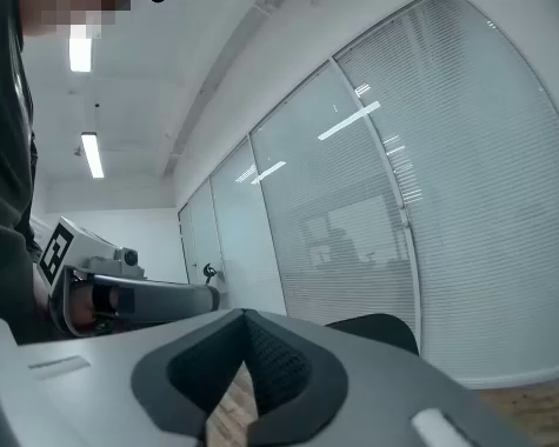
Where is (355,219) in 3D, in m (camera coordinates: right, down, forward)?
(0.531, -0.029, 1.212)

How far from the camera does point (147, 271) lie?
327.1 cm

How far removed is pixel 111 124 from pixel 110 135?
1.036 feet

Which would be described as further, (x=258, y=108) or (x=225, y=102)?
(x=225, y=102)

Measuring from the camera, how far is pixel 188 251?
143.39 inches

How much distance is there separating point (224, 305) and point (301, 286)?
5.797 ft

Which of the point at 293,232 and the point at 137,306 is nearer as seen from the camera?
the point at 137,306

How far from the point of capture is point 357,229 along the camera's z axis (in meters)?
1.21

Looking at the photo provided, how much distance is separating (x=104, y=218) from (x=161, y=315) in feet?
15.63

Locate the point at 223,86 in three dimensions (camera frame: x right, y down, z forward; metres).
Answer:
(-0.805, -2.147, 2.265)

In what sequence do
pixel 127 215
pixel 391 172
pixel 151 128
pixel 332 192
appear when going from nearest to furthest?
1. pixel 391 172
2. pixel 332 192
3. pixel 151 128
4. pixel 127 215

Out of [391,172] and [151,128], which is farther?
[151,128]

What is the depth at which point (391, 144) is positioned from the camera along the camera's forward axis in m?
0.99

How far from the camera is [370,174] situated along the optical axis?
1.11m

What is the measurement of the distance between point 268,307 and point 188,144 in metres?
3.48

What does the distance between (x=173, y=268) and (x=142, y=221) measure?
1.37m

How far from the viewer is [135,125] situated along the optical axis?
2.36m

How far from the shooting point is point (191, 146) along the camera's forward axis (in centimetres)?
317.0

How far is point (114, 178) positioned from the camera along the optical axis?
125.48 inches

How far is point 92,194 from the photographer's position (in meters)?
2.77

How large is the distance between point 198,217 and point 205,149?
125.2 centimetres

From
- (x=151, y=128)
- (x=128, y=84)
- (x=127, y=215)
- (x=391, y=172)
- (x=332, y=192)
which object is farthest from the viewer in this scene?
(x=127, y=215)

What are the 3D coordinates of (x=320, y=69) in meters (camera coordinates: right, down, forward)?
(0.392, -1.291, 1.242)
